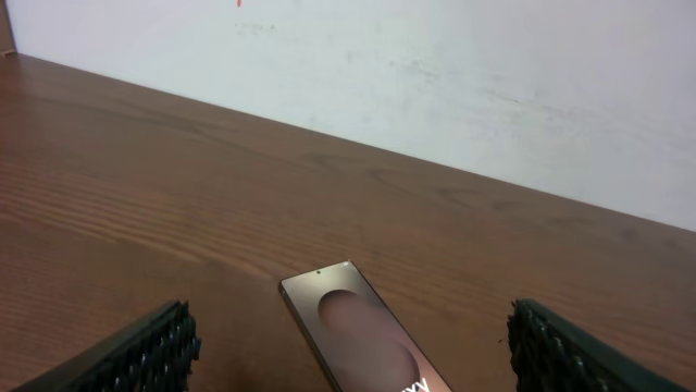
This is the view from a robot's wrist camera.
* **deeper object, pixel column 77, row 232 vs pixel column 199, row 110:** pixel column 199, row 110
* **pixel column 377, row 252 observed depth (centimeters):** 38.4
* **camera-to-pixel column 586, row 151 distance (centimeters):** 61.0
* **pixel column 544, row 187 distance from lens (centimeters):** 64.8
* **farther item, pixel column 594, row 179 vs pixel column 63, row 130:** pixel column 594, row 179
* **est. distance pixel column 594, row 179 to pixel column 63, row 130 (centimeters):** 81.8
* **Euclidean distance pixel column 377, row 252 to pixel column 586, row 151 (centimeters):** 46.4
